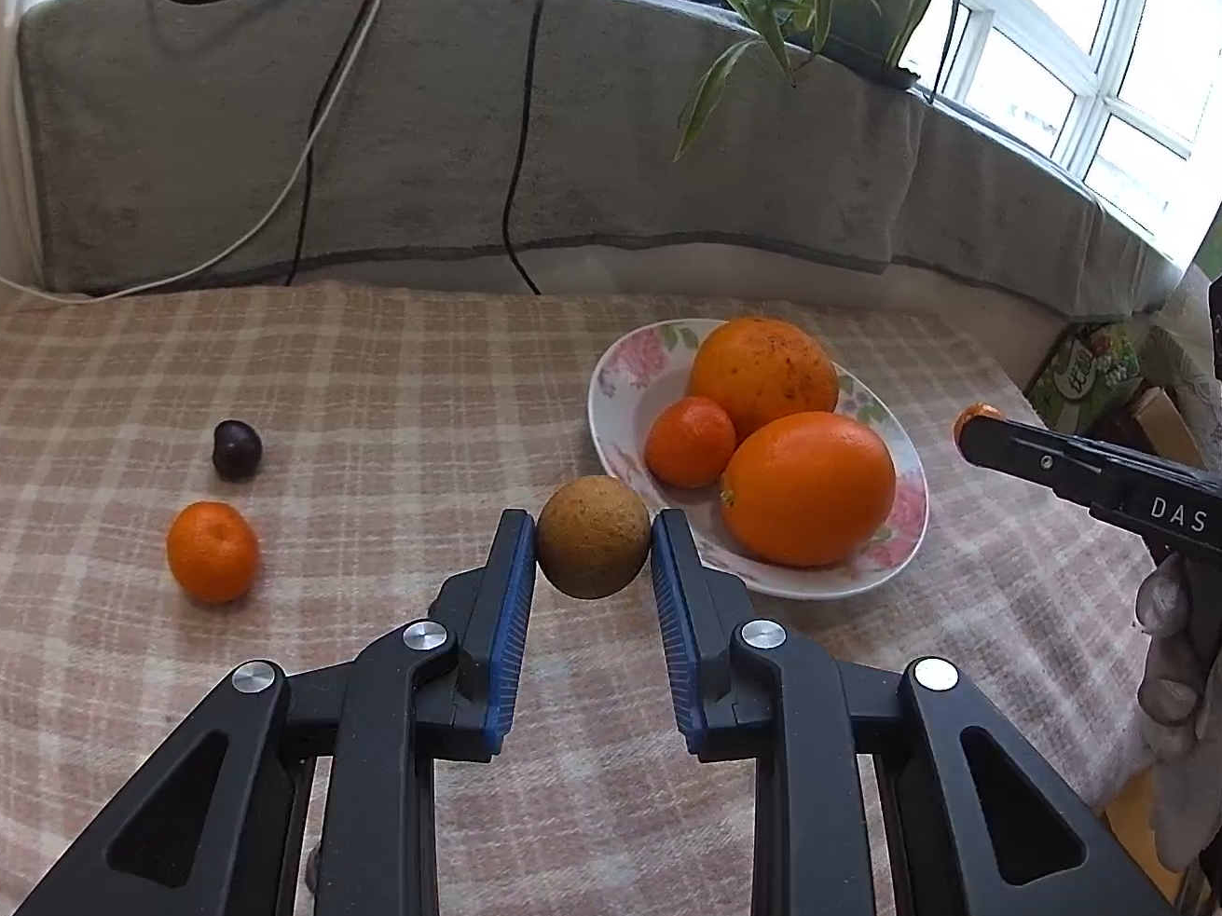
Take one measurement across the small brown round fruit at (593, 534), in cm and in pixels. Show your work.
Actual size: about 2.6 cm
Opposite edges: (593, 476), (593, 599)
Size in the image = 599 - 476 = 123 px
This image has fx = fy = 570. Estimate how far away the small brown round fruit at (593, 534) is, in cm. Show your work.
Depth = focal length * actual size / size in the image = 570 * 2.6 / 123 = 12.0 cm
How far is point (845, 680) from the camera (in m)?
0.067
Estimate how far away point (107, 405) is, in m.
0.217
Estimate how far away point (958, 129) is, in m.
0.384
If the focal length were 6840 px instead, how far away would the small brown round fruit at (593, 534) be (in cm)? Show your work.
Depth = focal length * actual size / size in the image = 6840 * 2.6 / 123 = 144.6 cm
